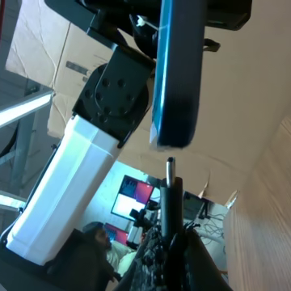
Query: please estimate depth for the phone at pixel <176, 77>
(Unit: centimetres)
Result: Approximately 5.4cm
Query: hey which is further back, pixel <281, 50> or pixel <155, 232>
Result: Pixel <281, 50>
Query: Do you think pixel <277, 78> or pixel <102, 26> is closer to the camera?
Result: Pixel <102, 26>
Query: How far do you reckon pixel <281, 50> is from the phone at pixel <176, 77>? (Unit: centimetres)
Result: Approximately 79.5cm
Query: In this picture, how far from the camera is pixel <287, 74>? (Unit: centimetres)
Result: Approximately 71.9cm
